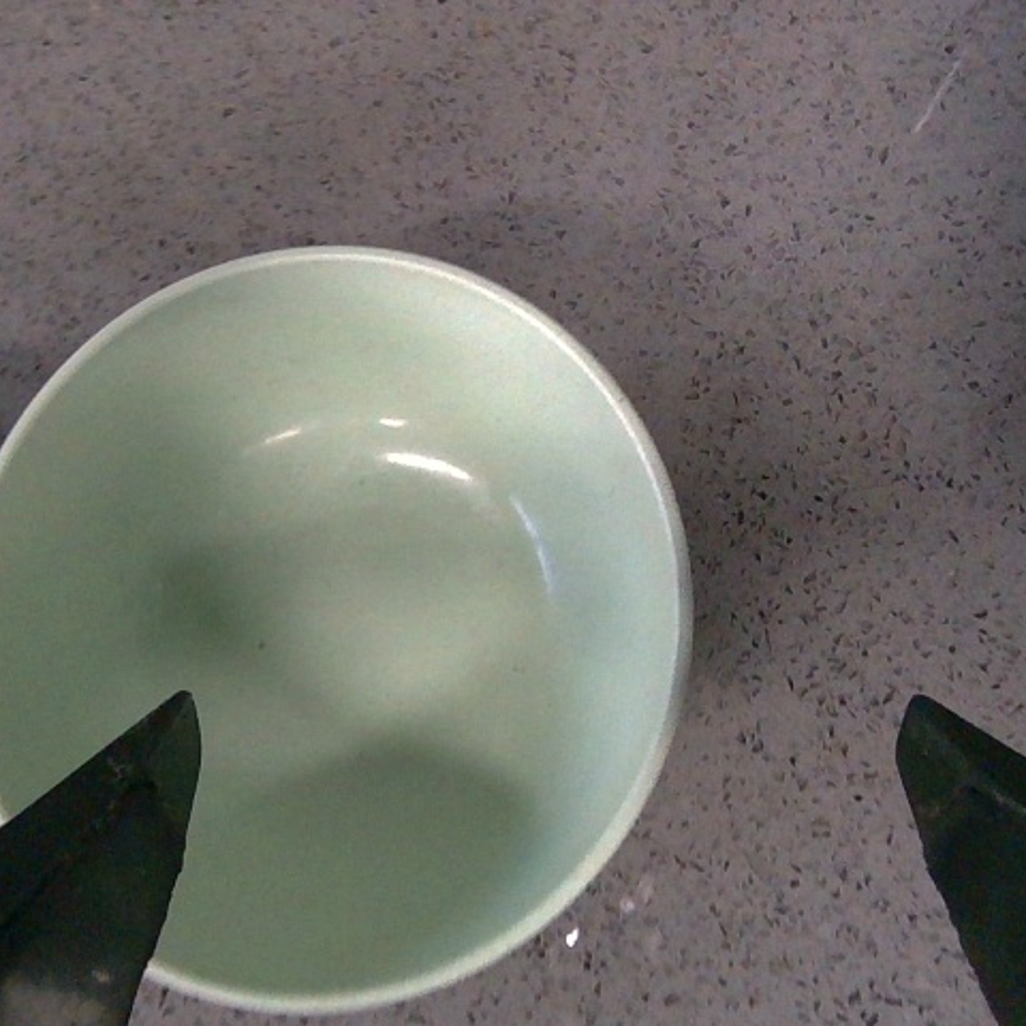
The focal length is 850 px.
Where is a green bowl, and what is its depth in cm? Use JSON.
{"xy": [336, 496], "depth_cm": 19.7}
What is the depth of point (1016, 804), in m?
0.08
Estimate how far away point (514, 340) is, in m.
0.15
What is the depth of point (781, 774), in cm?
17.9
